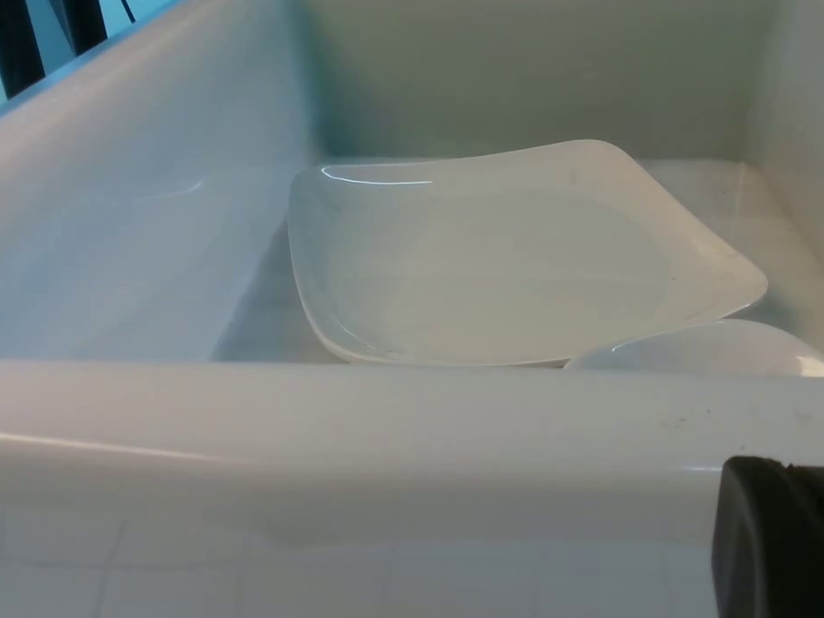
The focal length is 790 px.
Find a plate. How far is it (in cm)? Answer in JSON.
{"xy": [517, 257], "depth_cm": 46.3}
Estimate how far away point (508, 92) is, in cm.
56.4
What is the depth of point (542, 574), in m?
0.157
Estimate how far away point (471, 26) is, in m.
0.536
